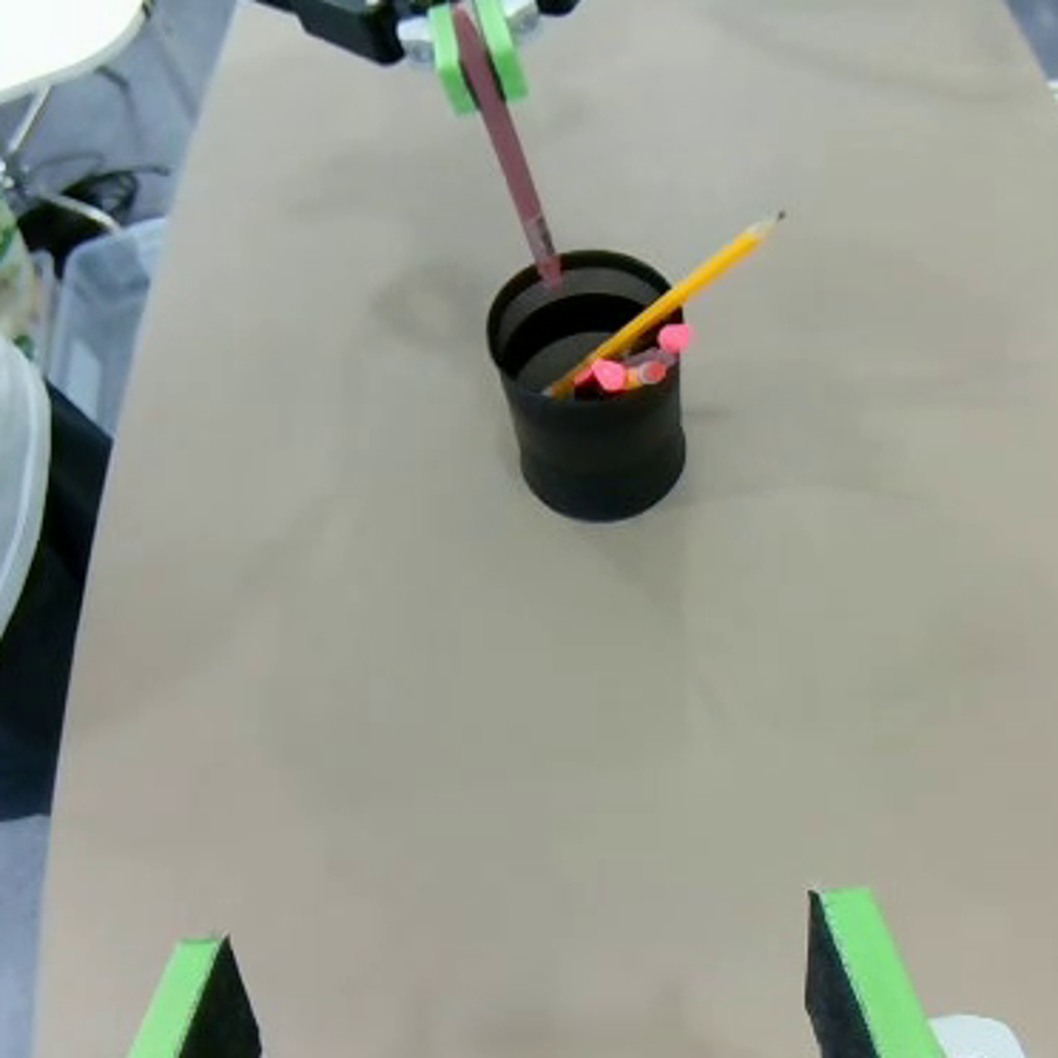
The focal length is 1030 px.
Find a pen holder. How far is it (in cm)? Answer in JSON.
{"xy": [598, 459], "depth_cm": 44.3}
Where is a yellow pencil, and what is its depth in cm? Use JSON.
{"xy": [666, 305], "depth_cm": 37.5}
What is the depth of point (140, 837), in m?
0.47
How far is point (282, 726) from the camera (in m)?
0.48
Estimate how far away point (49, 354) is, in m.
1.69
